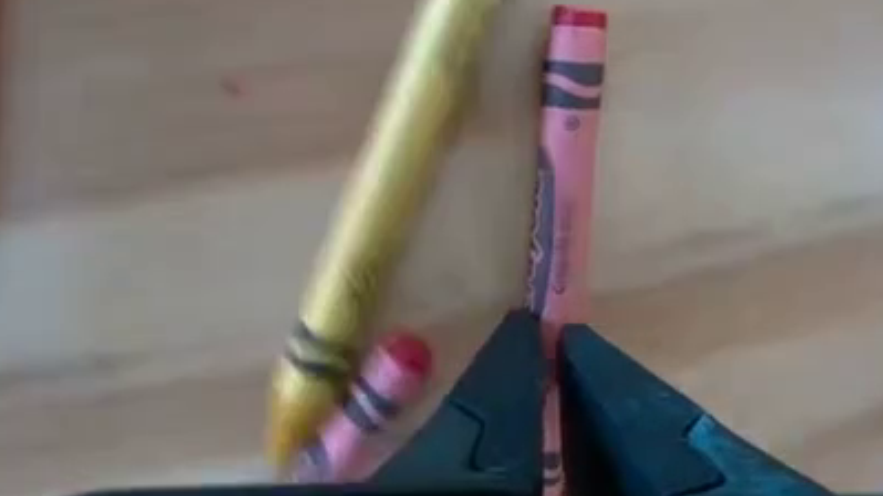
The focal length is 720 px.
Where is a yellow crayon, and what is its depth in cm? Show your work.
Location: (423, 94)
Endpoints: (356, 157), (429, 185)
Apparent size = √((429 - 356)² + (185 - 157)²) = 78 px
True size ≈ 1.1 cm
Distance from the camera = focal length · true size / apparent size = 720 · 1.1 / 78 = 10.2 cm
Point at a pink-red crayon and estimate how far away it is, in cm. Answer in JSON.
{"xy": [576, 56], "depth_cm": 10.3}
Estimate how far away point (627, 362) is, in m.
0.088
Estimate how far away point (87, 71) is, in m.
0.096
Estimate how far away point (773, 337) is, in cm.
12.3
